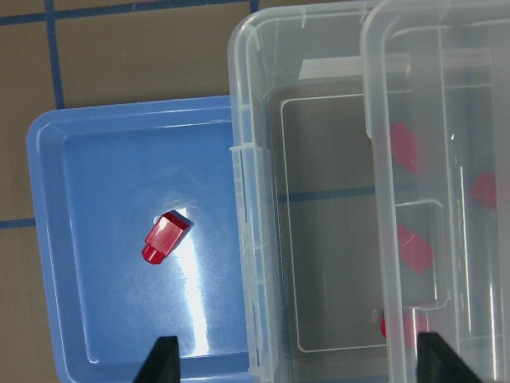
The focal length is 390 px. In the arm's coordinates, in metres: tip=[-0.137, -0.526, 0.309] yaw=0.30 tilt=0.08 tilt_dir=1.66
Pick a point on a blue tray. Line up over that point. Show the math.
Blue tray: pixel (86, 318)
Where the gripper would land: (274, 244)
Offset right in the image ≈ -0.232 m
Offset up in the image ≈ -0.090 m
Image right, in the arm's axes = (cos(yaw), sin(yaw)) = (cos(0.30), sin(0.30)) = (0.955, 0.296)
Image up, in the arm's axes = (-sin(yaw), cos(yaw)) = (-0.296, 0.955)
Move = offset right × image right + offset up × image up = -0.232 × (0.955, 0.296) + (-0.090) × (-0.296, 0.955) = (-0.195, -0.155) m
New position = tip + move = (-0.137, -0.526) + (-0.195, -0.155) = (-0.332, -0.681) m
Distance to move = √((-0.195)² + (-0.155)²) = 0.249 m
Already lined up (within 0.02 m)? 0.249 ≥ 0.02, so no
